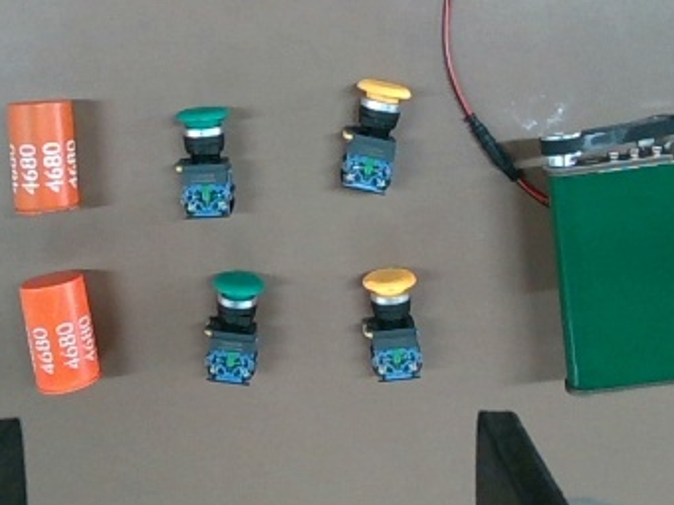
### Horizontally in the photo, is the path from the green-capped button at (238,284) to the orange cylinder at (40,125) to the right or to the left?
left

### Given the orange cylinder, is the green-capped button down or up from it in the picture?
down

